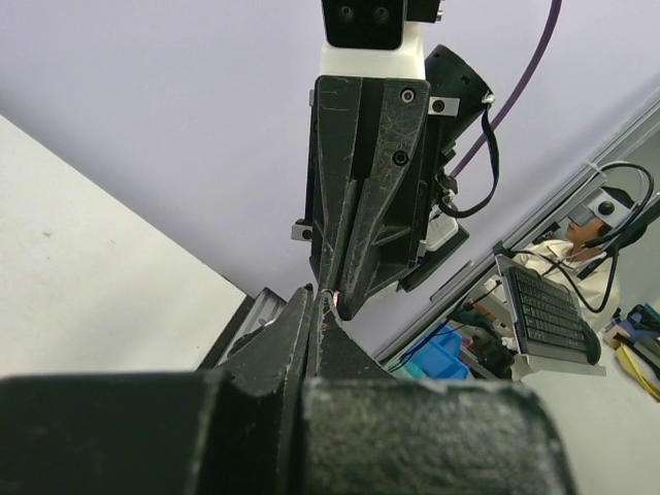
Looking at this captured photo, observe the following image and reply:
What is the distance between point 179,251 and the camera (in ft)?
2.63

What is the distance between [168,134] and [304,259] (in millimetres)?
358

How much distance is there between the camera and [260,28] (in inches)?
26.51

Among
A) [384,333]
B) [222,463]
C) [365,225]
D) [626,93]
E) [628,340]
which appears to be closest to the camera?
[222,463]

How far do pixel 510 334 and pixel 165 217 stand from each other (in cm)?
122.2

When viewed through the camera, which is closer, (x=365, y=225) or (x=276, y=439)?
(x=276, y=439)

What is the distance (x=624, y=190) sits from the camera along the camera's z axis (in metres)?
0.65

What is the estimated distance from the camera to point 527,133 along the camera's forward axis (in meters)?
0.68

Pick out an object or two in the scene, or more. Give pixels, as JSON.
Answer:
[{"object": "metal ring", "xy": [332, 296]}]

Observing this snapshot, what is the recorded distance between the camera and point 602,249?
1.801 feet

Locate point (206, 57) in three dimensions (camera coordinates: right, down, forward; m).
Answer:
(-0.212, -0.341, 0.705)

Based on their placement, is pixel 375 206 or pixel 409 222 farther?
pixel 409 222

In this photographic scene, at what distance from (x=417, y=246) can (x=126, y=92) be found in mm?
737

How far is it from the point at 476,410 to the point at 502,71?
737mm

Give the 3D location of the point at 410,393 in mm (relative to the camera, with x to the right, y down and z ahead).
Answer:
(7, 11, 33)

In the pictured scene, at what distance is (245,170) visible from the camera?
30.67 inches

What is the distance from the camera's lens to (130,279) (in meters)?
0.67

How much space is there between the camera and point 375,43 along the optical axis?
0.21 metres
